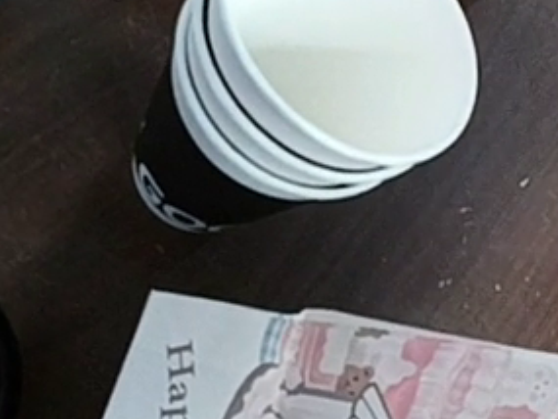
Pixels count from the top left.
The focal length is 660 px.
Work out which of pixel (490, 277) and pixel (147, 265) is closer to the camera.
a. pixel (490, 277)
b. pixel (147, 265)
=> b
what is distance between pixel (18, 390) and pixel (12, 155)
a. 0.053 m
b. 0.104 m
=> b
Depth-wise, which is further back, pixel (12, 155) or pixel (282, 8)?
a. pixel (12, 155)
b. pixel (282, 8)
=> a
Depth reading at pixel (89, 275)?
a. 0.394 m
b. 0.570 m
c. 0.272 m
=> c
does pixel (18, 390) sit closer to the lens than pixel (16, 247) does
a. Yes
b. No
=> a
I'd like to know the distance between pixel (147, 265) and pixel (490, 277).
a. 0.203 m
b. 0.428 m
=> a
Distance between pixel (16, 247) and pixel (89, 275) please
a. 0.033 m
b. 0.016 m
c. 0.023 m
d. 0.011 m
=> a
